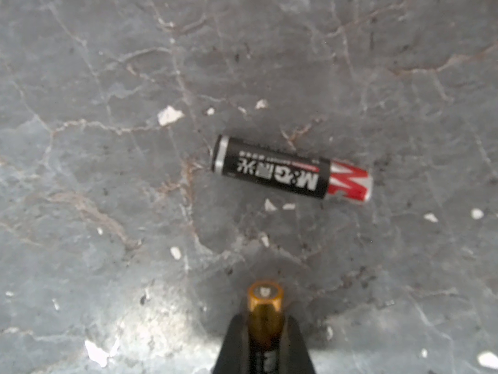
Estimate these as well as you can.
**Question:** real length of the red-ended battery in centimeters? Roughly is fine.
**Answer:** 4 cm.

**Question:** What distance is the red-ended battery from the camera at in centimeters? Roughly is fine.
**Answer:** 8 cm.

